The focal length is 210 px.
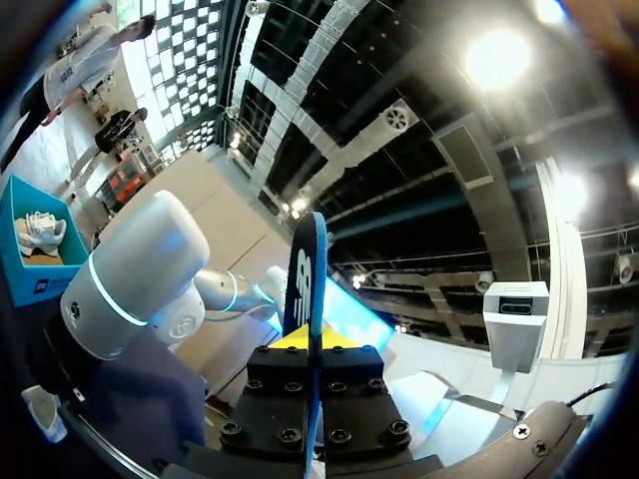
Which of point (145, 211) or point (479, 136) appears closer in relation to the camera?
point (145, 211)

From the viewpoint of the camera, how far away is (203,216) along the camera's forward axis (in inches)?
78.19

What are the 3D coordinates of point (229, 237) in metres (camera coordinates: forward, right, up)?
(2.025, -0.903, 0.077)

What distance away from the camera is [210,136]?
280.46 inches

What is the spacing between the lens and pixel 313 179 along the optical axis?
234.15 inches

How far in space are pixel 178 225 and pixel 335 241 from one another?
7.09 m

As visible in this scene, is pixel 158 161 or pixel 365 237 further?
pixel 365 237

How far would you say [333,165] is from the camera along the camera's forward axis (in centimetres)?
506.8

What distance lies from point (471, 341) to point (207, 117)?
12219 millimetres

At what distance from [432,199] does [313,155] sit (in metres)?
3.28

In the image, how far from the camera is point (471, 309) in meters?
4.72

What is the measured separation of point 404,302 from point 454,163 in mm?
5019

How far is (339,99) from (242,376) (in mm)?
5013

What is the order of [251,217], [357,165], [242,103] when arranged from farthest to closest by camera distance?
[242,103] → [357,165] → [251,217]

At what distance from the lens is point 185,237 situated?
6.31 inches

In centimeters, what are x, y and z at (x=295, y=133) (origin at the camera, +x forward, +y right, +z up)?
(519.7, -62.0, 304.8)

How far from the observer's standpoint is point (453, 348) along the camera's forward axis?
2154mm

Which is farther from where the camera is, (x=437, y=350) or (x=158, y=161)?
(x=158, y=161)

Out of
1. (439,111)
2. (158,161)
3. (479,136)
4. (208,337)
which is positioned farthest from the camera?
(158,161)

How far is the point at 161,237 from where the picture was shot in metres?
0.14

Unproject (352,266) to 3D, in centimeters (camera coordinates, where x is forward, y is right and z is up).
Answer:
(747.1, 126.0, -80.3)

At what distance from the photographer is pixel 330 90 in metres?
3.62

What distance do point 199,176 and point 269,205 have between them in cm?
616.4
